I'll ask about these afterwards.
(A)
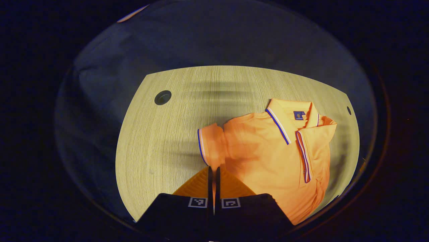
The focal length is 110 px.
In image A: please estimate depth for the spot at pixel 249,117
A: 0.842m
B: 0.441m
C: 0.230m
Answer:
C: 0.230m
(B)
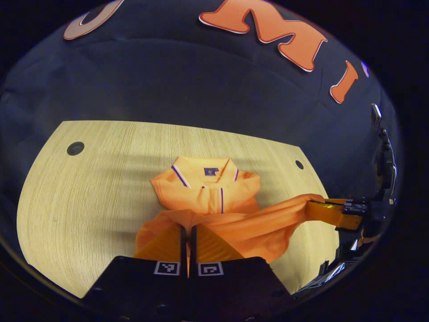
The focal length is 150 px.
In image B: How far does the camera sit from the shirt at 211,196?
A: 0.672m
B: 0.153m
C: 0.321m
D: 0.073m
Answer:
C: 0.321m
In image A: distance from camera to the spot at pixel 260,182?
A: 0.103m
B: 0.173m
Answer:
B: 0.173m
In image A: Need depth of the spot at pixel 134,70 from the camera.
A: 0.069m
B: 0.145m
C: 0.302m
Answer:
C: 0.302m
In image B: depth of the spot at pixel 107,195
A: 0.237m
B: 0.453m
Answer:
A: 0.237m
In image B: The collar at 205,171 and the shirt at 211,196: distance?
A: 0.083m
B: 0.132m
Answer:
A: 0.083m
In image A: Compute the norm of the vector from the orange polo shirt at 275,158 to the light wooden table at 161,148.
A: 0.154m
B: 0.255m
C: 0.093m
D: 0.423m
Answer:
B: 0.255m
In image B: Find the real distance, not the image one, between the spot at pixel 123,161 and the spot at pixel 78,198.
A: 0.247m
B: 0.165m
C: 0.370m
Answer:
B: 0.165m
